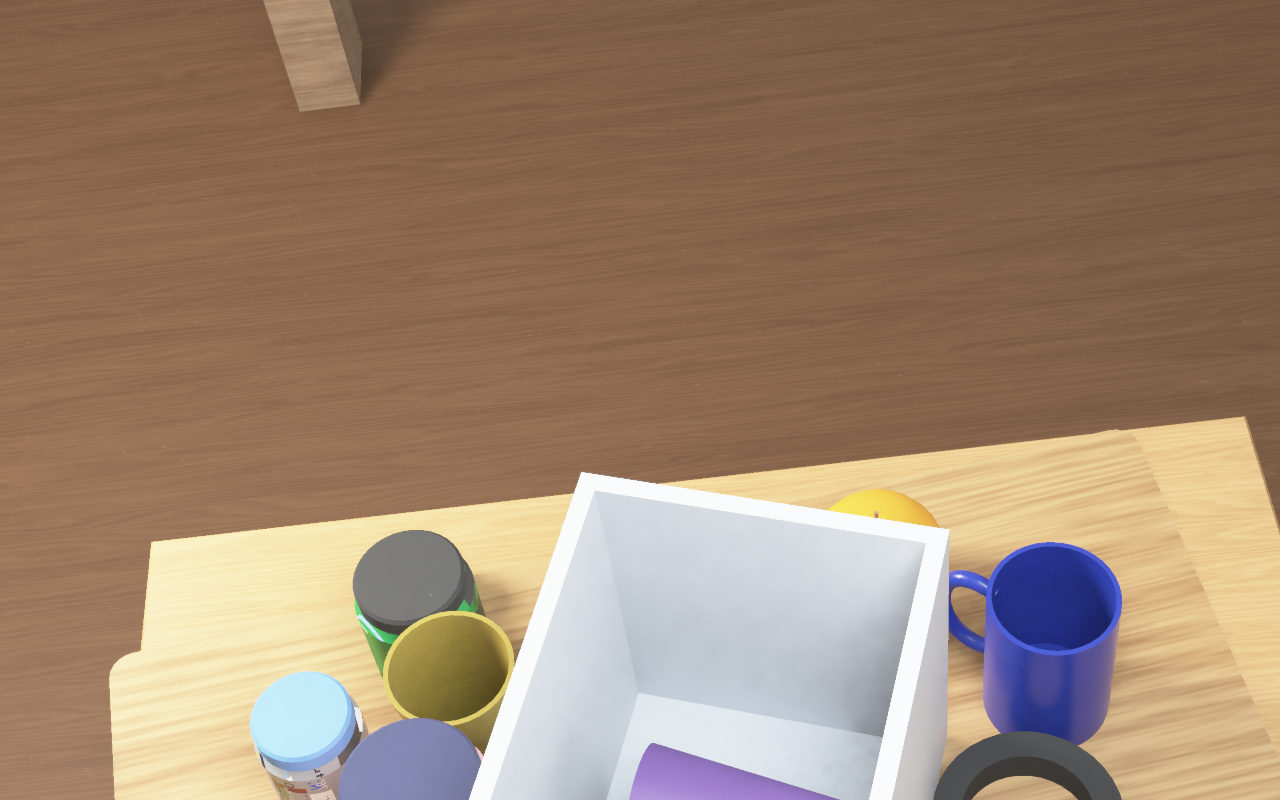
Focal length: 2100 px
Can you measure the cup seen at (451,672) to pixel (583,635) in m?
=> Around 0.14 meters
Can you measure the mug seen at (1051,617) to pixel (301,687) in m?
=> Around 0.45 meters
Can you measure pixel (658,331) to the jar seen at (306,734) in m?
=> Around 1.39 meters
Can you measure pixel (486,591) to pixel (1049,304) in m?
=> Around 1.31 meters
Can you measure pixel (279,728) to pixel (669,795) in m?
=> Around 0.25 meters
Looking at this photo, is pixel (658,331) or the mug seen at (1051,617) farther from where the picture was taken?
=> Pixel (658,331)
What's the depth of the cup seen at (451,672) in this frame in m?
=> Around 1.26 meters
